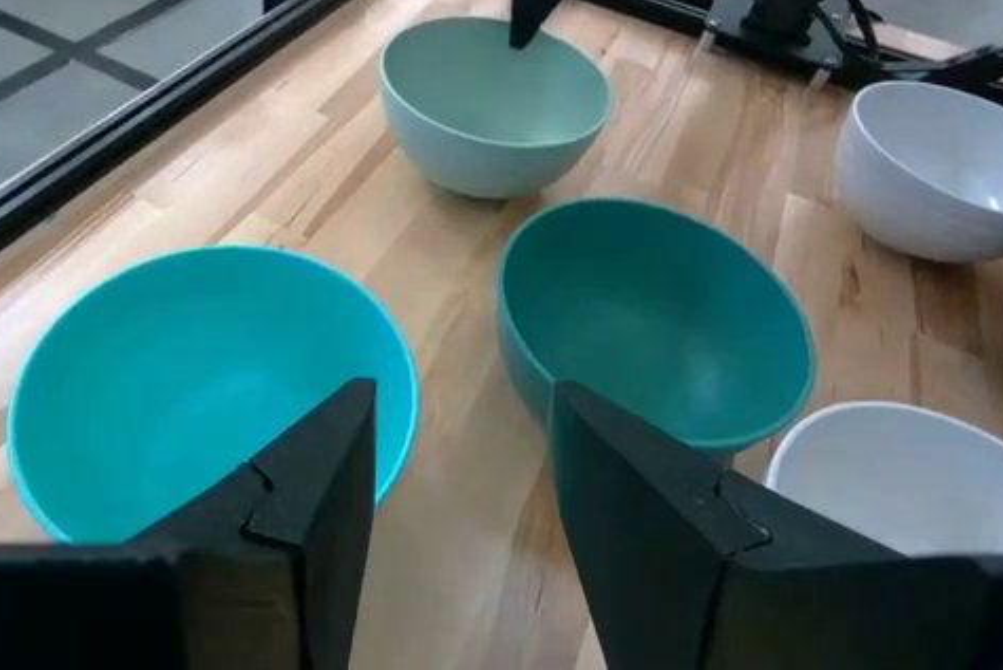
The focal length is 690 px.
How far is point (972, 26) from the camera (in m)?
2.864
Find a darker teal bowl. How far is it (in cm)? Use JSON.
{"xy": [655, 343], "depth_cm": 37.3}
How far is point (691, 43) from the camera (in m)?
0.660
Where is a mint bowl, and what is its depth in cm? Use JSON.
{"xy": [493, 104], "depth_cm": 49.3}
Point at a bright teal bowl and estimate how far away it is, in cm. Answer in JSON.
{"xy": [212, 415], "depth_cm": 31.6}
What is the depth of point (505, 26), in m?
0.482
